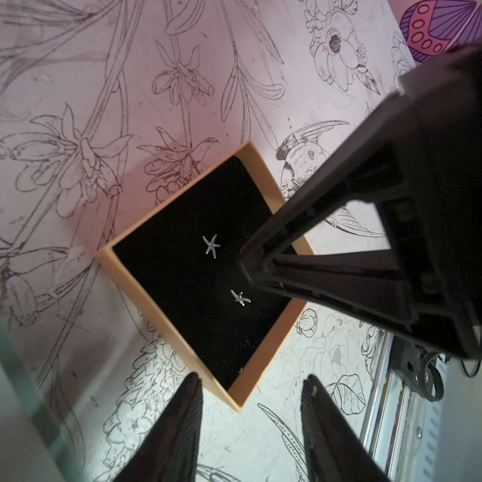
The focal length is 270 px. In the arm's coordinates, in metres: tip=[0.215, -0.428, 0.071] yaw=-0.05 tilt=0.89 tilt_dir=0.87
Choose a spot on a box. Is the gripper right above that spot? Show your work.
Box: at (225, 333)
Going straight down, the gripper lands at: (200, 366)
Error right in the image ≈ 0.014 m
Error up in the image ≈ 0.013 m
Image right, in the arm's axes = (cos(yaw), sin(yaw)) = (cos(-0.05), sin(-0.05)) = (0.999, -0.050)
Image up, in the arm's axes = (-sin(yaw), cos(yaw)) = (0.050, 0.999)
Move = error right * image right + error up * image up = 0.014 * (0.999, -0.050) + 0.013 * (0.050, 0.999) = (0.015, 0.012) m
New position = tip + move = (0.215, -0.428) + (0.015, 0.012) = (0.230, -0.416) m
Length of the move = sqrt(0.015^2 + 0.012^2) = 0.019 m
Lined up (within 0.02 m)? 0.019 < 0.02, so yes
